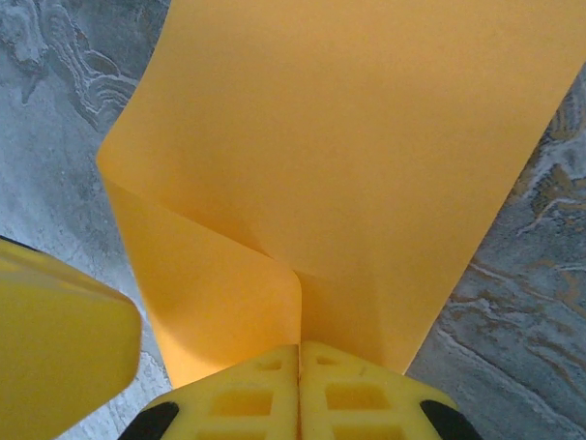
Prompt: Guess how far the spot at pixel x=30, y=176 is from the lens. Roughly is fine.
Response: 140 millimetres

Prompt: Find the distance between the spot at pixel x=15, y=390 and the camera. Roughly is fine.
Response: 54 millimetres

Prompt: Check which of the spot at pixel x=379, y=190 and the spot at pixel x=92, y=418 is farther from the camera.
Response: the spot at pixel x=92, y=418

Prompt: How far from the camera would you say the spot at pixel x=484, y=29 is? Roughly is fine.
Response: 71 millimetres

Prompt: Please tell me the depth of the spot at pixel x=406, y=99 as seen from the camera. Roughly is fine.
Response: 79 millimetres

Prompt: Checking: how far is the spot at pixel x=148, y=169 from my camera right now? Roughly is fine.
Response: 112 millimetres

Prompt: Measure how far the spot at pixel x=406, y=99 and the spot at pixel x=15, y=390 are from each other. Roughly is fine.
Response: 84 millimetres

